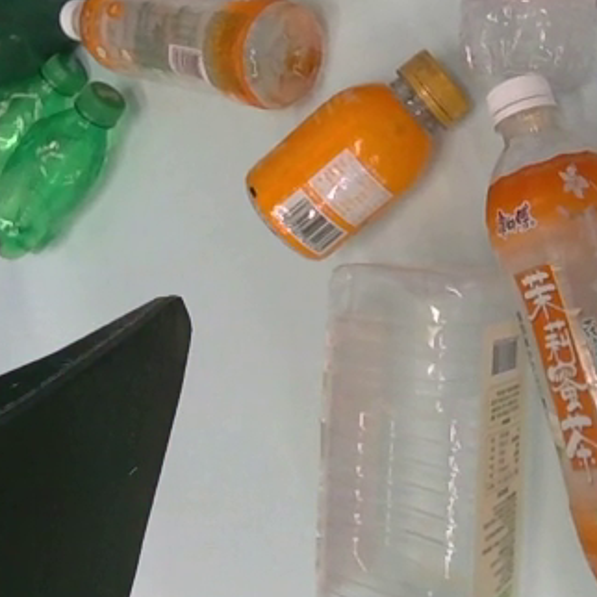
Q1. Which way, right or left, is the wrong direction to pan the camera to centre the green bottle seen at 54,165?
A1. Right.

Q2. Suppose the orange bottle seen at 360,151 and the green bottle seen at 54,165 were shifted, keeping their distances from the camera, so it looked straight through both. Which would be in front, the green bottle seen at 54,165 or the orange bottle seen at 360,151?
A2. The orange bottle.

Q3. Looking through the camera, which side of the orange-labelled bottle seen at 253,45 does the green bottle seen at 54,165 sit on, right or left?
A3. Left.

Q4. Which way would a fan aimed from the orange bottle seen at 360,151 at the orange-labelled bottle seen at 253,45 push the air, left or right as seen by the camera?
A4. Left.

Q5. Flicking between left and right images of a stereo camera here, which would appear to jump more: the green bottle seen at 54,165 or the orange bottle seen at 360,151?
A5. The orange bottle.

